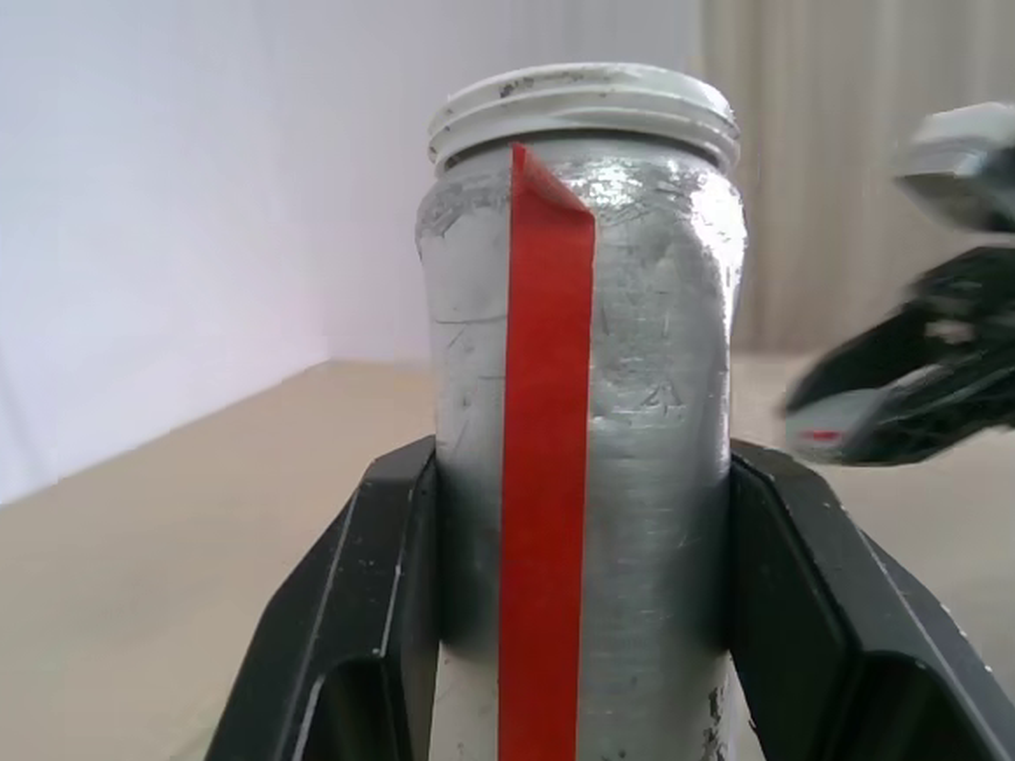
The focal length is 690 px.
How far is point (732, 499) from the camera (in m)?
0.084
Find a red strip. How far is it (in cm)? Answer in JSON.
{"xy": [550, 223], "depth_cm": 7.3}
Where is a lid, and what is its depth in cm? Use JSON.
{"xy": [553, 97], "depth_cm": 7.5}
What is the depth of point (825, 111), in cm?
83.8
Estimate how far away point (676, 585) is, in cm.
7.8
